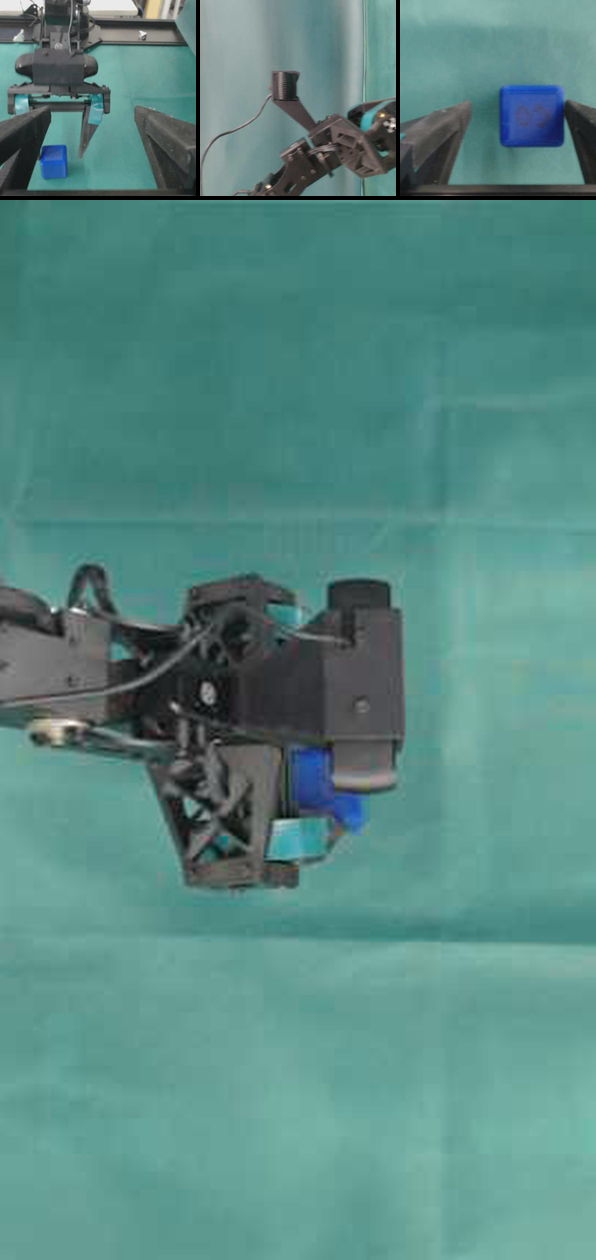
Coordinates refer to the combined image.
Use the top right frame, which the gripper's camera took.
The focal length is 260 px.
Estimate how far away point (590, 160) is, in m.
0.131
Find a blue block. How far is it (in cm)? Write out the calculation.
Location: (532, 115)
Edge pixels: (499, 115), (563, 115)
Apparent size = 563 − 499 = 64 px
Actual size ≈ 3.8 cm
Depth = focal length × actual size ÷ apparent size = 260 × 3.8 ÷ 64 = 15.4 cm
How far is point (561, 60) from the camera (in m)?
0.194
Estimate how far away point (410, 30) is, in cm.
19.4
